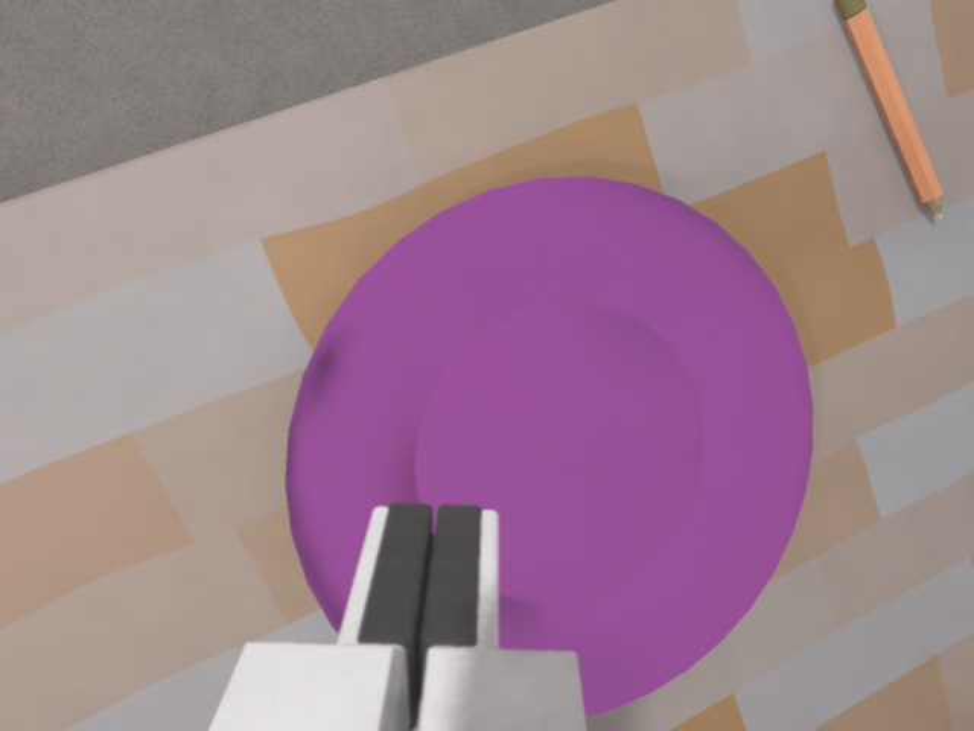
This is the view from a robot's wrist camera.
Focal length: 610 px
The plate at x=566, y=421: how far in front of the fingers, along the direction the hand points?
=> Roughly 5.3 in.
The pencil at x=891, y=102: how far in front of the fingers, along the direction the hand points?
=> Roughly 8.6 in.
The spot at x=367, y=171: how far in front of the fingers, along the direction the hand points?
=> Roughly 6.0 in.
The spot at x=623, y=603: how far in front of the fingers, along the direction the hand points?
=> Roughly 4.3 in.
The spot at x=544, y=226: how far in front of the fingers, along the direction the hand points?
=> Roughly 5.9 in.
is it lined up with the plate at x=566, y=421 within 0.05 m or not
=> Nope.
